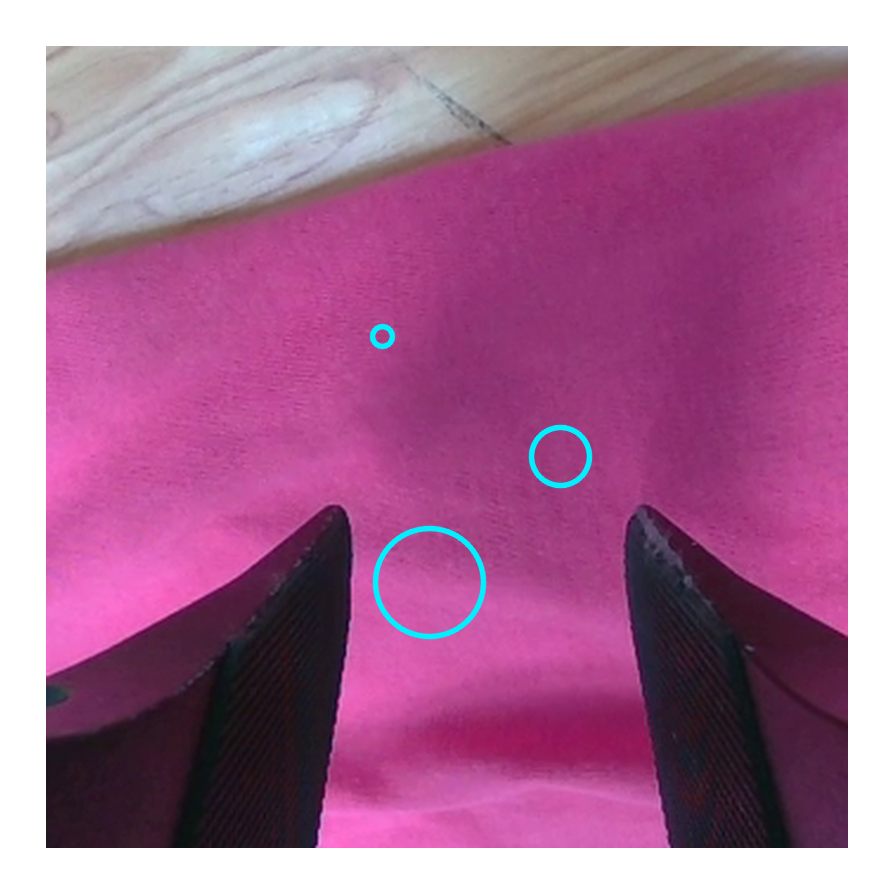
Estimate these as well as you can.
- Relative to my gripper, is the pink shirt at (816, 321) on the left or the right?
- It's right for the pink shirt at (816, 321).
